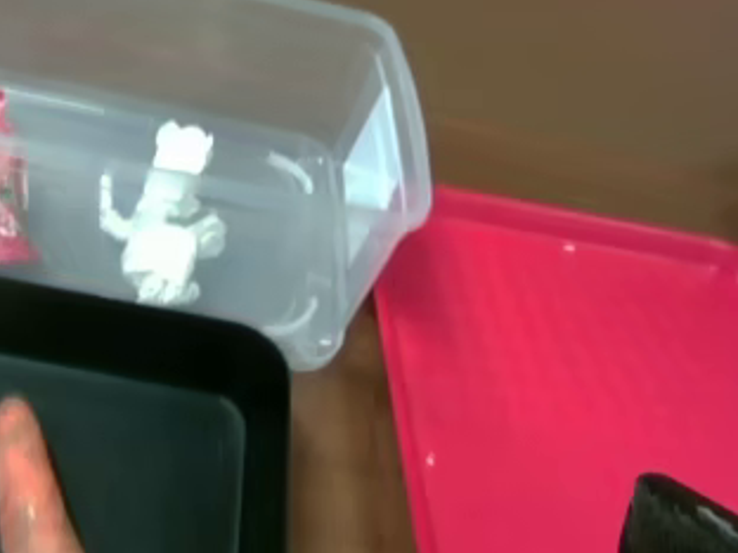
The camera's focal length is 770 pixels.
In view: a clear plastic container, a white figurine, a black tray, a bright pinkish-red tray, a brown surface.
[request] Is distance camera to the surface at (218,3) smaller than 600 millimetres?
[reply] Yes
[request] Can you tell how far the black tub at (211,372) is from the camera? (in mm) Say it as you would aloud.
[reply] Three hundred forty millimetres
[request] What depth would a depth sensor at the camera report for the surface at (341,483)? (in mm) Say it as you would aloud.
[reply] Three hundred thirty-nine millimetres
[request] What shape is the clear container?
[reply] The clear container is a rectangular box with rounded corners.
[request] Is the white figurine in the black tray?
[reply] No, the white figurine is in the clear plastic container.
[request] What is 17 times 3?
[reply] 17 times 3 is 51.
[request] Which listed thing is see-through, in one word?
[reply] Container
